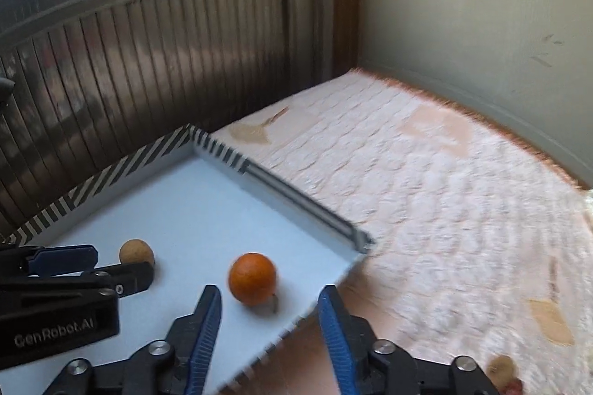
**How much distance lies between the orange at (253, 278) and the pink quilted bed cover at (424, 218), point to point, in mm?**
168 mm.

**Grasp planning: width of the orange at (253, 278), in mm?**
29 mm.

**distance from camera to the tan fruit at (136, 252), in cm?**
18.6 cm.

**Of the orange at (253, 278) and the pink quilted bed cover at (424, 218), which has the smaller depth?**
The orange.

